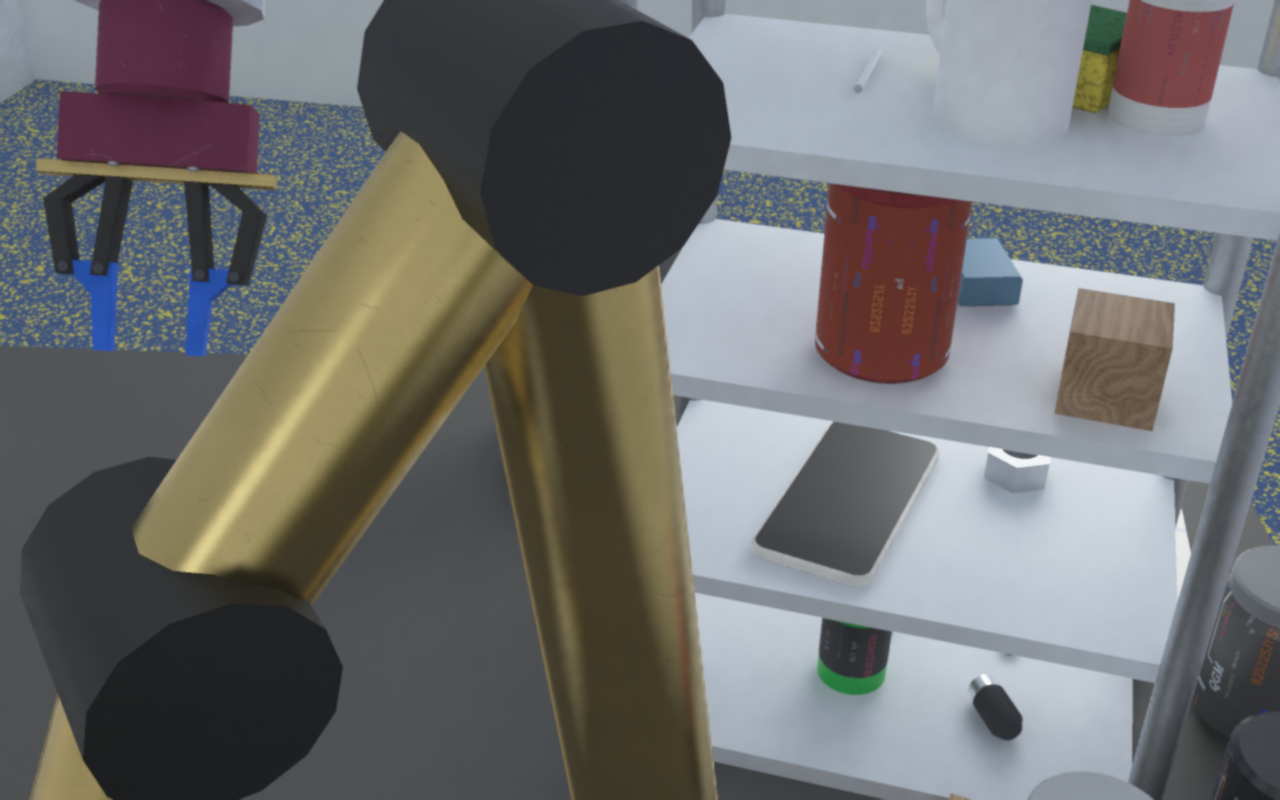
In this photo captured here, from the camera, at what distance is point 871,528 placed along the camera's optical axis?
88.8cm

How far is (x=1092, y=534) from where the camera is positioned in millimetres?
900

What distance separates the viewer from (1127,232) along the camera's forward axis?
353.3 cm

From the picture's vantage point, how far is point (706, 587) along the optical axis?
865 millimetres

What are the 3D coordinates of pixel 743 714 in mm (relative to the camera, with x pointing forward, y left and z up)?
(955, -67, -204)

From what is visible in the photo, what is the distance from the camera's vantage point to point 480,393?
1301mm

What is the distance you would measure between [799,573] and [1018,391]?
17.2cm

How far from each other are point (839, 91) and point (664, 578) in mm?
392

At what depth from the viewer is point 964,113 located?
2.361 feet

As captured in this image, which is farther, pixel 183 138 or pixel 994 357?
pixel 994 357

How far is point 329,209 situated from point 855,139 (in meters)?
3.003

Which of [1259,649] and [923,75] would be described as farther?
[1259,649]

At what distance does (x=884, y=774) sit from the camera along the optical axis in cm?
91.4

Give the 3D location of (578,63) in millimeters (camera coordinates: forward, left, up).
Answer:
(343, 14, 78)

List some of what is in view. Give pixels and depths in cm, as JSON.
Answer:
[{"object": "nut", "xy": [1016, 470], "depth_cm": 92.5}, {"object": "cube", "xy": [1116, 359], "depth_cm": 73.8}]

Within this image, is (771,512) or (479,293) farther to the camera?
(771,512)

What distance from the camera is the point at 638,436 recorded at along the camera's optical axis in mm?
428

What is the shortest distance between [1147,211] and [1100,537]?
0.936 feet
